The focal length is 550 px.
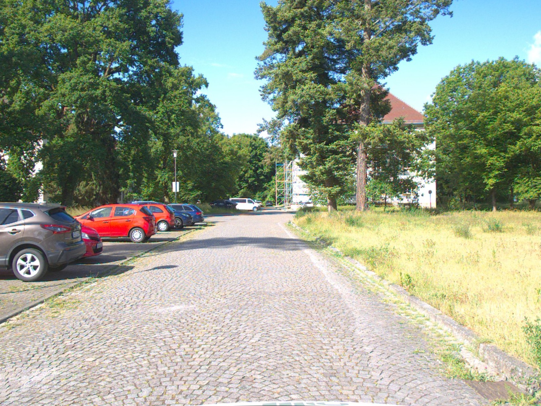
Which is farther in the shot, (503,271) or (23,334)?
(503,271)

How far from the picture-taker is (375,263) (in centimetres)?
1206

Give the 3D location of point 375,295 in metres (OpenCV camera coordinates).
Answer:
(1.81, 1.52, 9.41)

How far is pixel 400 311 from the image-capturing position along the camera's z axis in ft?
26.8

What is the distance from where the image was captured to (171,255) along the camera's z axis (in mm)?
16576

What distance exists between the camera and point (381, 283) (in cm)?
1068

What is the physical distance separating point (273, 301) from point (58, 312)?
10.8 feet

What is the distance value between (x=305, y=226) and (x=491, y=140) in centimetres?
2724

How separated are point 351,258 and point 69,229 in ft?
23.2

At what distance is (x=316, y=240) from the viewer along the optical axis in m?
22.6

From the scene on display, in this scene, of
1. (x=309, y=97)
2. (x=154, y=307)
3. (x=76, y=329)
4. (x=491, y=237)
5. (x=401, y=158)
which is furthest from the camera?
(x=401, y=158)

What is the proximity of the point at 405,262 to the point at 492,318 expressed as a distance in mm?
5722

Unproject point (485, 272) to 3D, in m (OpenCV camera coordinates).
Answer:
(4.33, 1.33, 10.99)

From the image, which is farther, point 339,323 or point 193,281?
point 193,281

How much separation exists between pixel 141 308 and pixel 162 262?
6286 mm

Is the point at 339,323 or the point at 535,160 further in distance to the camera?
the point at 535,160

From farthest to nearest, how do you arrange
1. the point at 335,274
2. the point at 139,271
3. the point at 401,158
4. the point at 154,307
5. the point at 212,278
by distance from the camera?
the point at 401,158, the point at 139,271, the point at 335,274, the point at 212,278, the point at 154,307

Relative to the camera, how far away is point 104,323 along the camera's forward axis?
7378mm

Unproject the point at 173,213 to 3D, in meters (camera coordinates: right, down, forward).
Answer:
(-5.28, 0.55, 29.94)

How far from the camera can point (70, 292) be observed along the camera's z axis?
407 inches

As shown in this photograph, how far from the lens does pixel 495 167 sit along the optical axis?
47396 mm

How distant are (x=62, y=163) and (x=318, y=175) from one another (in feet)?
74.9

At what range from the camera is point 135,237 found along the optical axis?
21864 millimetres
